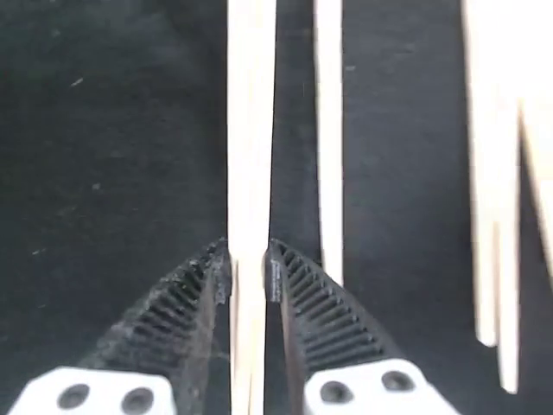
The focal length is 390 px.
Quick check: how far is pixel 79,111 from pixel 397,295 (cm)?
=> around 13.4 centimeters
How far is pixel 448,335 to pixel 448,299 (cm)?
=> around 1.6 centimeters
Not the pixel distance, the real one: how far is pixel 354,240 from pixel 443,140 (cm)?
=> around 4.8 centimeters
Depth of pixel 443,140 from the viewer (cm)?
=> around 13.9 centimeters
